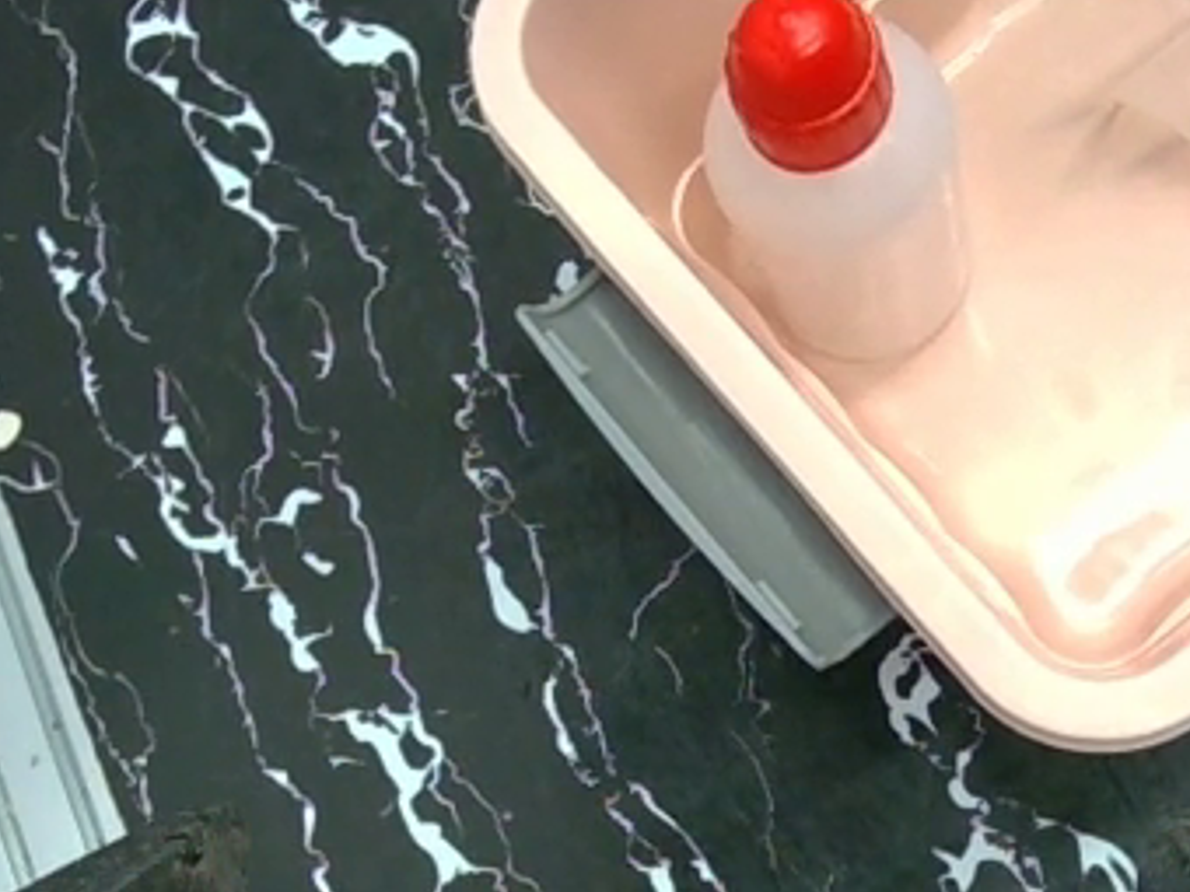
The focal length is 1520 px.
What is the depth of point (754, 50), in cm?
31.6
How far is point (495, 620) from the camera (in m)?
0.47
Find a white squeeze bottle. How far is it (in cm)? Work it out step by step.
Position in the image: (831, 131)
Edge pixels: (710, 114), (941, 74)
Size in the image = √((941 − 710)² + (114 − 74)²) = 234 px
True size ≈ 5.5 cm
Depth = focal length × true size / size in the image = 1520 × 5.5 / 234 = 35.7 cm
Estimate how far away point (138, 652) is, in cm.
49.2
